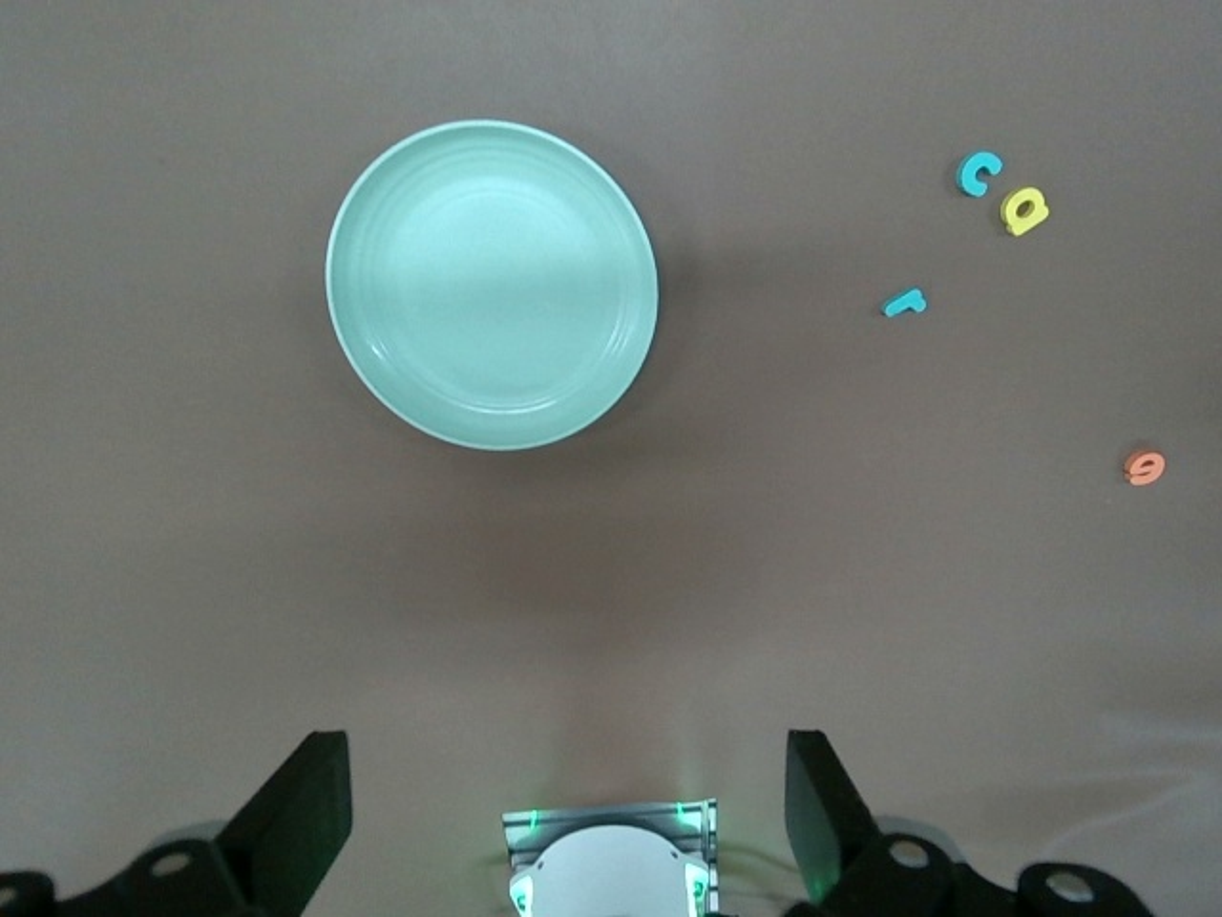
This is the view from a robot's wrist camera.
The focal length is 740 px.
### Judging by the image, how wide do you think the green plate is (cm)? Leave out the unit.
19.6

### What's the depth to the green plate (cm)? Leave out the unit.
46.0

